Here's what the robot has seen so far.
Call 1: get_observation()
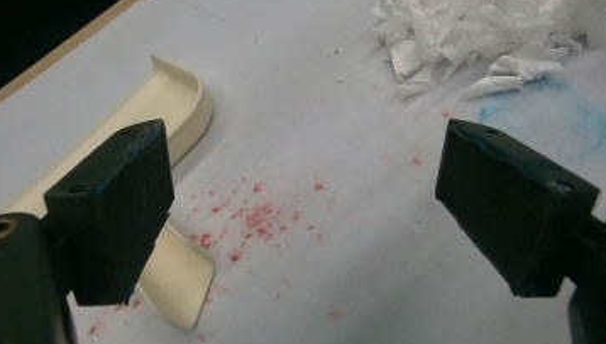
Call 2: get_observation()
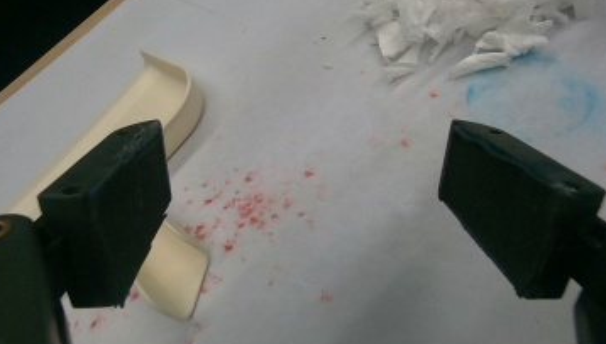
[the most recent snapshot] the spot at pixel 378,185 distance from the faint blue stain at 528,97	73 millimetres
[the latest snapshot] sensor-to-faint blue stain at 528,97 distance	158 millimetres
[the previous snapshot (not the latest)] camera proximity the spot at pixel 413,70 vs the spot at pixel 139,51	the spot at pixel 413,70
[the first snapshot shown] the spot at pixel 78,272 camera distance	72 millimetres
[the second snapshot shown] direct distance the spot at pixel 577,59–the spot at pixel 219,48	208 millimetres
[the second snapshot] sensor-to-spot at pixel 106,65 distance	312 millimetres
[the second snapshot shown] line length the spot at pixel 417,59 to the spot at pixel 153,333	181 millimetres
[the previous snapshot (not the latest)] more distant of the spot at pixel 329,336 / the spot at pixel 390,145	the spot at pixel 390,145
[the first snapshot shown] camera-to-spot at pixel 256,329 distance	148 millimetres
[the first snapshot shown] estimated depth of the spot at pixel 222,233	179 millimetres
